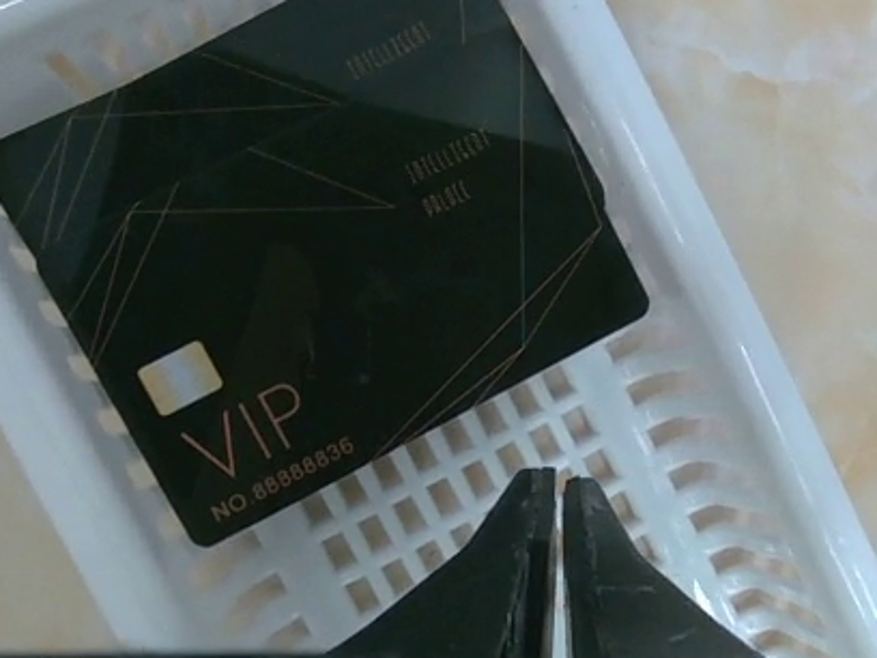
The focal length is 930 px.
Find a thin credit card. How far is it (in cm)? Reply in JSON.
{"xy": [306, 213], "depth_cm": 15.1}
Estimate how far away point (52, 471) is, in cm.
13.1
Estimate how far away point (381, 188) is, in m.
0.153
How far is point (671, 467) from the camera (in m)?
0.185
